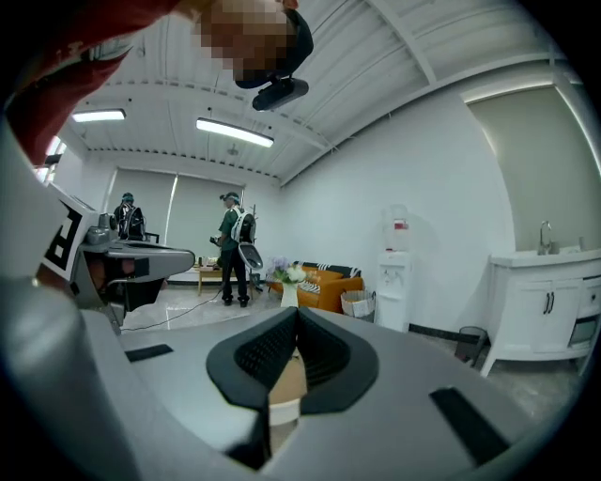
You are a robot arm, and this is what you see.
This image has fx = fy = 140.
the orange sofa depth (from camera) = 4.6 ft
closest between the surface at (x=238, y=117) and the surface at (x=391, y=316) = the surface at (x=391, y=316)
